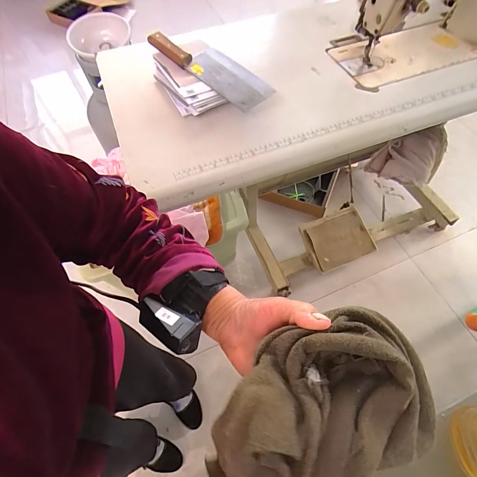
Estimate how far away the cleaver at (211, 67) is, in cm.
62.7
